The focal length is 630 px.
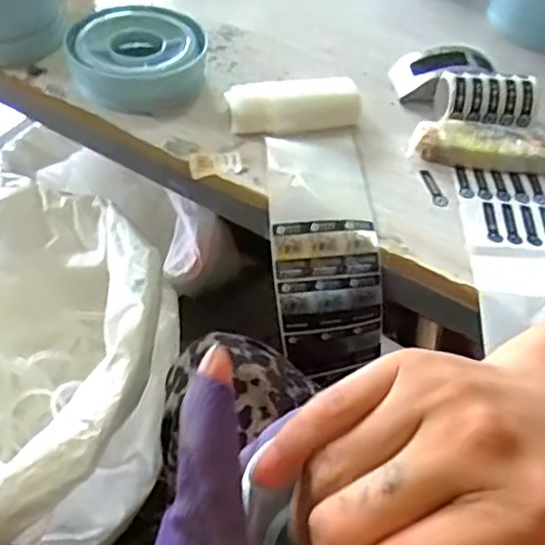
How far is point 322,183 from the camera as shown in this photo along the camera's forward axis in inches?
24.88

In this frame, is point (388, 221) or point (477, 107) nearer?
point (388, 221)

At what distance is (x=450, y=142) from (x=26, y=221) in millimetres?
473

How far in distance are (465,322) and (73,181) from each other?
2.646ft

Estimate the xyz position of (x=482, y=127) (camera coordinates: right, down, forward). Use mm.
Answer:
(224, -155, 680)

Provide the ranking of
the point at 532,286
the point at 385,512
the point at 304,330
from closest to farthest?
the point at 385,512 < the point at 532,286 < the point at 304,330

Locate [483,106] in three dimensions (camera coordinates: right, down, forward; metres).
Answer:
(0.230, -0.181, 0.696)

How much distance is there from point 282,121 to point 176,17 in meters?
0.20

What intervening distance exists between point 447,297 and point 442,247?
5.1 cm

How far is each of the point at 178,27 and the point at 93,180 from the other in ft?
1.58

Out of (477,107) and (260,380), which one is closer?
(260,380)

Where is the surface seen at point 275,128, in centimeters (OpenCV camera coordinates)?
(0.3, -15.4, 67.3)

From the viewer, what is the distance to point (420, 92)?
726 millimetres

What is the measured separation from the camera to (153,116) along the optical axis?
0.69 m

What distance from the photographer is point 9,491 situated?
1.633 feet

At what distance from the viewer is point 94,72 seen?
26.02 inches

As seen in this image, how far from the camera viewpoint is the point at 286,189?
622 mm

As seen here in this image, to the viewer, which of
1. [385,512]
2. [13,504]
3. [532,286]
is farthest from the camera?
[532,286]

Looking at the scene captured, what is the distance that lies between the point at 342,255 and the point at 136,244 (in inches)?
8.86

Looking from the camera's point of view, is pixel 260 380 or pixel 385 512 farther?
pixel 260 380

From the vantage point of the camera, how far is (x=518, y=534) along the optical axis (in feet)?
0.58

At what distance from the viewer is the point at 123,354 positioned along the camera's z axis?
572 mm

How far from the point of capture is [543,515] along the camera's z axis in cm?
18.0
